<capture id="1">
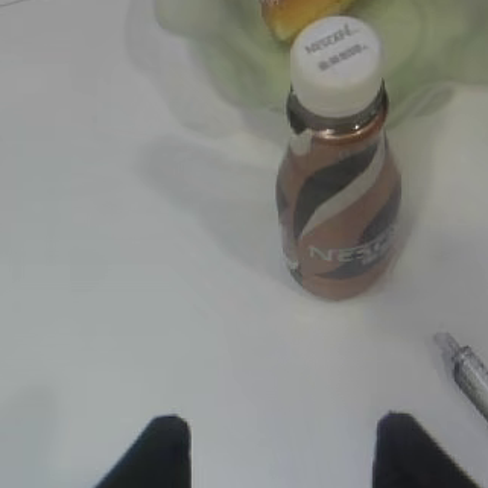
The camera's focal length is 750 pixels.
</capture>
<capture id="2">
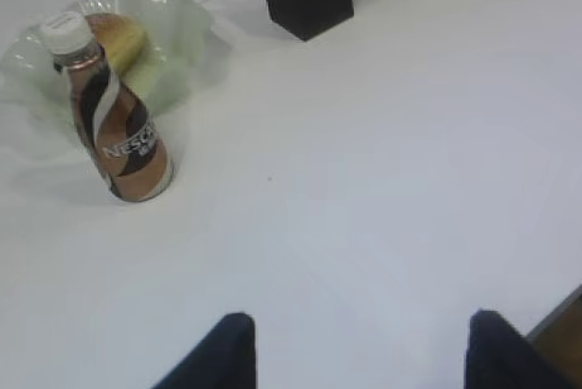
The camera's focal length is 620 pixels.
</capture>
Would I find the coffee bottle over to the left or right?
left
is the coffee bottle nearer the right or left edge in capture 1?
right
